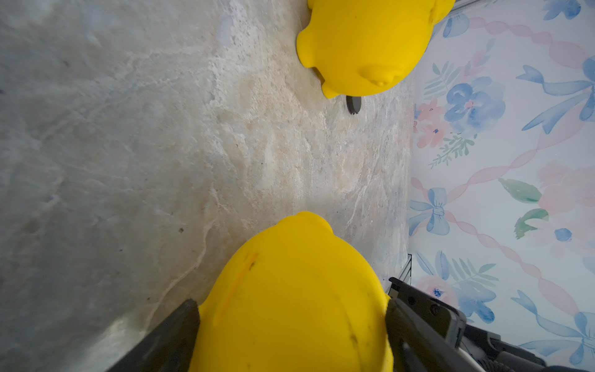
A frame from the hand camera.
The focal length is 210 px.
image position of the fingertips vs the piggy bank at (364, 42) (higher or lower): lower
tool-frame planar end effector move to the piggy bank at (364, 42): right: 5.2 centimeters, then up: 11.0 centimeters
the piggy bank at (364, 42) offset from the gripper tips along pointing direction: 11.9 centimeters
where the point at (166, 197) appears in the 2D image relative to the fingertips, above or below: above
